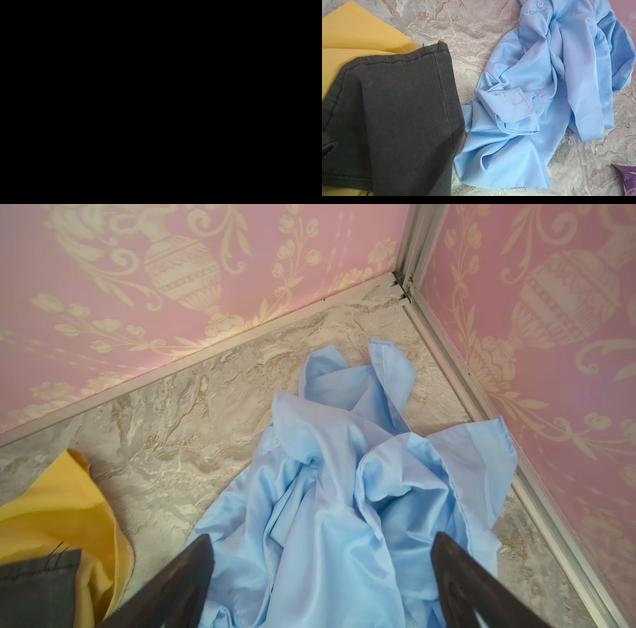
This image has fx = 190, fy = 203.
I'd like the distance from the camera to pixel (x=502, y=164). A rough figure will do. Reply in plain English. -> Pixel (x=502, y=164) sits about 26 cm away.
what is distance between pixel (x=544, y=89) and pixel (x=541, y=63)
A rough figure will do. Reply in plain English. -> That's roughly 4 cm.
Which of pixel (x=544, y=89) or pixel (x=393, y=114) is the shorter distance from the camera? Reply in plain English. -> I'd say pixel (x=393, y=114).
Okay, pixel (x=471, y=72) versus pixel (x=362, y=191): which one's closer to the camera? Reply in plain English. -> Pixel (x=362, y=191) is closer to the camera.
